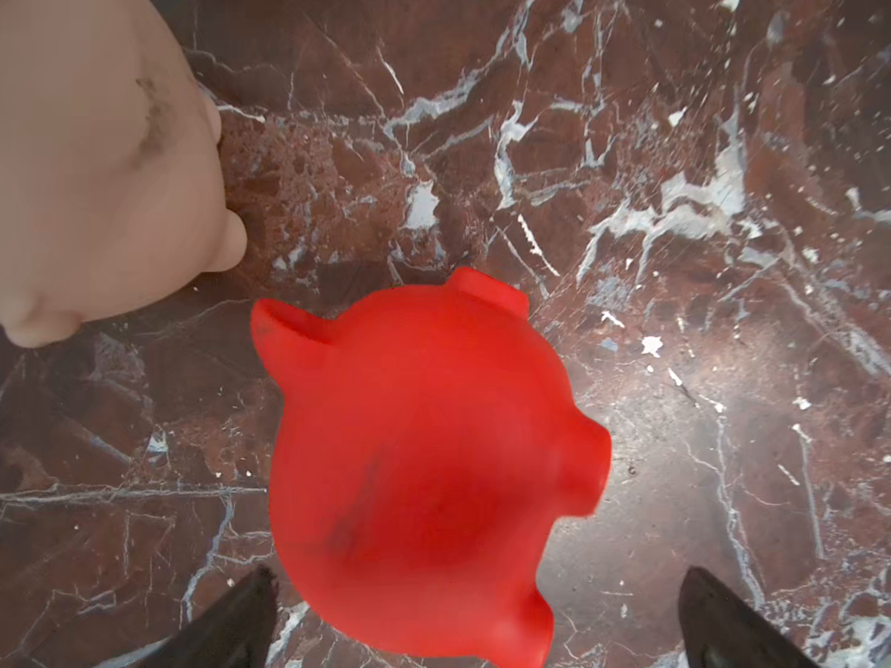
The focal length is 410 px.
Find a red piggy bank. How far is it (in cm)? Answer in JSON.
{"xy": [438, 447], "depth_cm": 10.5}
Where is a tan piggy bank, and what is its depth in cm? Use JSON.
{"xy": [63, 215], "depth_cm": 11.0}
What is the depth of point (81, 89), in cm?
10.7
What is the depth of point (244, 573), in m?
0.218
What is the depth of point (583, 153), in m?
0.183
